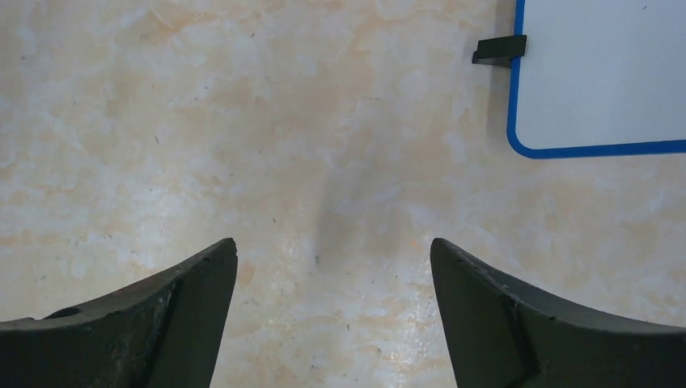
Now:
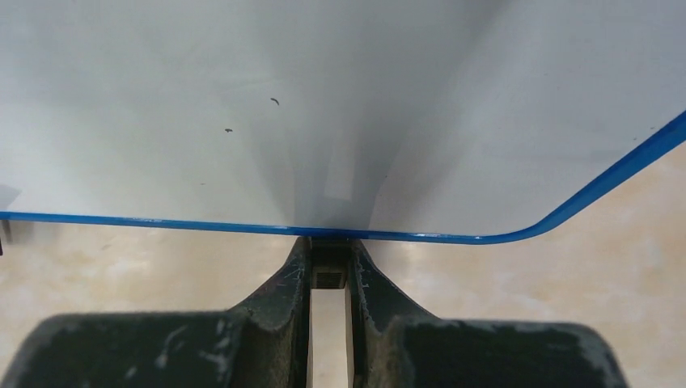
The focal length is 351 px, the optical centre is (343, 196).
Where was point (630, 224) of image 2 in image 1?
[531, 184]
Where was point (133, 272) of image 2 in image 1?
[240, 193]
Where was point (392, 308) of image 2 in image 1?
on the gripper
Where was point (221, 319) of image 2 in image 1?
on the gripper
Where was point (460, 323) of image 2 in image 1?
on the gripper
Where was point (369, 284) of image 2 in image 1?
on the gripper
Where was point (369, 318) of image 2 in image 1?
on the gripper
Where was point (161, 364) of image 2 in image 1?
on the gripper
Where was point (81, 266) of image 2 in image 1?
[209, 187]
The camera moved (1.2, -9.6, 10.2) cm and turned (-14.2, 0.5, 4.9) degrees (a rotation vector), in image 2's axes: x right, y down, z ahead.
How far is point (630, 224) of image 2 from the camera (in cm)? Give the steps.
Match in image 1: (531, 184)
Lens distortion: small
With the camera's turn undone = (531, 184) rotated by (14.2, -0.5, -4.9) degrees = (530, 78)
Shift in y = 78 - 224 = -146 px
Pixels from centre = 78 - 196 = -118 px
Depth = (focal length * move down - pixels from centre * move ahead) / shift = (351 * (-9.6) - (-118) * 10.2) / (-146) = (-3369.6 - (-1203.6)) / (-146) = -2166 / (-146) = 14.8 cm
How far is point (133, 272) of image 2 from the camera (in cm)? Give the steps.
Match in image 1: (240, 193)
Lens distortion: small
With the camera's turn undone = (240, 193) rotated by (14.2, -0.5, -4.9) degrees = (230, 113)
Shift in y = 113 - 272 = -159 px
Pixels from centre = 113 - 196 = -83 px
Depth = (focal length * move down - pixels from centre * move ahead) / shift = (351 * (-9.6) - (-83) * 10.2) / (-159) = (-3369.6 - (-846.6)) / (-159) = -2523 / (-159) = 15.9 cm
